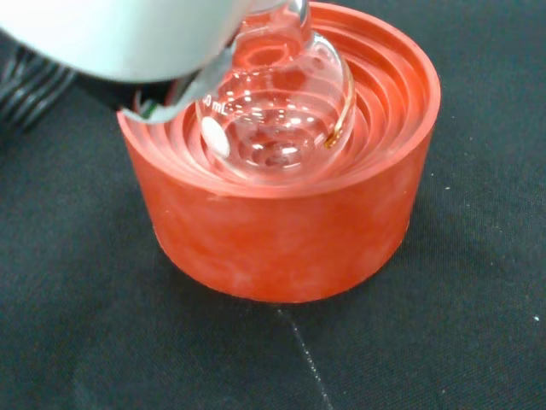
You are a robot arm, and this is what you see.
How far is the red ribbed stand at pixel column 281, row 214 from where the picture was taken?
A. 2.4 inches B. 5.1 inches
B
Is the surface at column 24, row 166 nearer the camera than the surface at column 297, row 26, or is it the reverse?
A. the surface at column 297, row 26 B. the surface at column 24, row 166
A
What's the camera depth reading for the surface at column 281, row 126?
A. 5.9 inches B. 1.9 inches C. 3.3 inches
A
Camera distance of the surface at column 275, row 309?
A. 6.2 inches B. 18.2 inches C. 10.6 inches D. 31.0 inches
A
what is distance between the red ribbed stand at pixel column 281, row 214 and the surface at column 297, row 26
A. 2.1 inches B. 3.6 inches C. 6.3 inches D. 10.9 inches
A
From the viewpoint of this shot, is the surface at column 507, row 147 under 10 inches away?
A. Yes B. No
A
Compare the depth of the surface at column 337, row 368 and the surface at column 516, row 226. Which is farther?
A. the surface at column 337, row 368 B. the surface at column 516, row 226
B
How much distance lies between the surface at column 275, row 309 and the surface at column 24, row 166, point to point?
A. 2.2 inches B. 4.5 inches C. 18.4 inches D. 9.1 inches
B
